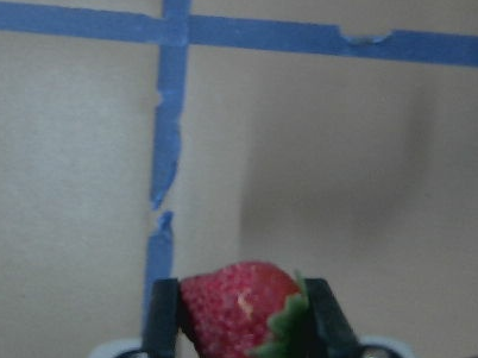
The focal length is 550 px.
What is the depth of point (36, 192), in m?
0.189
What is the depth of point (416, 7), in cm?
16.6
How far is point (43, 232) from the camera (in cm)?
19.0
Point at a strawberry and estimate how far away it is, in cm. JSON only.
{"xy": [245, 309], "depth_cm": 12.7}
